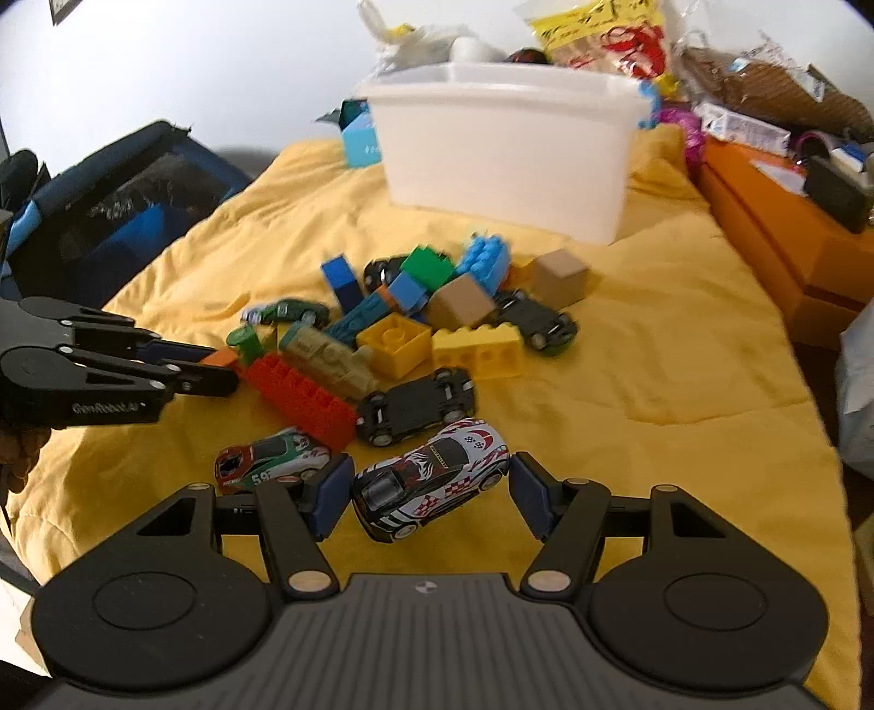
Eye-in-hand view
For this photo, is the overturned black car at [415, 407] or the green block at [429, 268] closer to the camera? the overturned black car
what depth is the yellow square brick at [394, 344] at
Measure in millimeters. approximately 228 mm
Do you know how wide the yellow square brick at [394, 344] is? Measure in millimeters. approximately 38 mm
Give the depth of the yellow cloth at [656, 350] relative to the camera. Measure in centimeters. approximately 22.6 cm
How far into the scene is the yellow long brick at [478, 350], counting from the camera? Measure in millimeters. approximately 214 mm
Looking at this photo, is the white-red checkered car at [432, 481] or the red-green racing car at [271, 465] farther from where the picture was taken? the red-green racing car
